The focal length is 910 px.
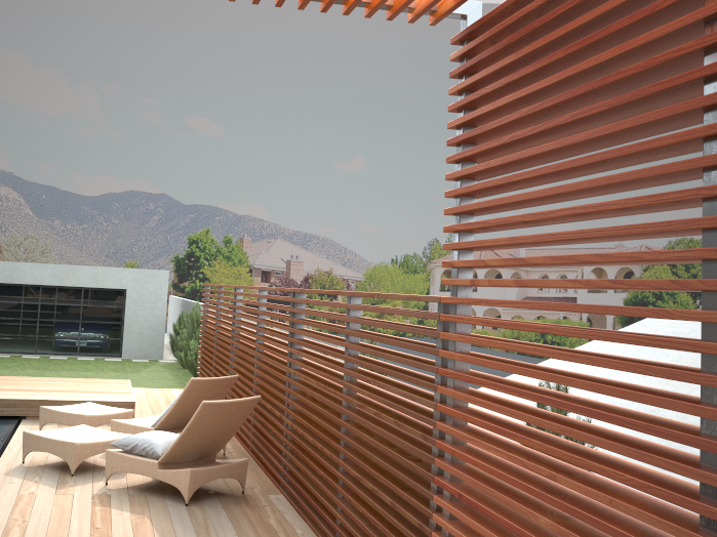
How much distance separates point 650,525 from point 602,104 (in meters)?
1.34

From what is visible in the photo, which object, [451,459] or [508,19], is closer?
[508,19]

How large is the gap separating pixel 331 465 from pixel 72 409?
479 centimetres

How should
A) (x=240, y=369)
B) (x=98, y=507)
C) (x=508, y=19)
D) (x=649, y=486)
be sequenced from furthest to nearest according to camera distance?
1. (x=240, y=369)
2. (x=98, y=507)
3. (x=508, y=19)
4. (x=649, y=486)

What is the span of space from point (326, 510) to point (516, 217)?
3517 mm

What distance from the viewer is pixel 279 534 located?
21.5ft

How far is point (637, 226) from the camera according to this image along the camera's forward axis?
286 cm

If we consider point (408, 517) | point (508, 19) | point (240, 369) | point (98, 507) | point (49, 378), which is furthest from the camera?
point (49, 378)

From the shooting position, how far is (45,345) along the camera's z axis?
90.1 feet

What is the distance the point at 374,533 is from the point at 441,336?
5.02 feet

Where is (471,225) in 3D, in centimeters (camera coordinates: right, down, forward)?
(51, -19, 413)

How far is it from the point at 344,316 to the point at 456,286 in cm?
202

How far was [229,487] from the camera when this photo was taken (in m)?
7.96

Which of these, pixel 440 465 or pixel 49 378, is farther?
pixel 49 378

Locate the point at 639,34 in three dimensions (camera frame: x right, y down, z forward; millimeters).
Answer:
(943, -788, 3044)

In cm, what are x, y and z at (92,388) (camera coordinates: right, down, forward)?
(-360, 163, 1226)

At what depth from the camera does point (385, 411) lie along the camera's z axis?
5379 mm

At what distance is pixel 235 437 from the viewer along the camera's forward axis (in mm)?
10528

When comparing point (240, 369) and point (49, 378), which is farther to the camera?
point (49, 378)

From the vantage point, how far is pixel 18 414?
427 inches

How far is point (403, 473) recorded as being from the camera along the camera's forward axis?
4.89 meters

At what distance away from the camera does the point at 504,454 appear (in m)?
3.71

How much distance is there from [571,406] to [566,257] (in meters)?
0.52
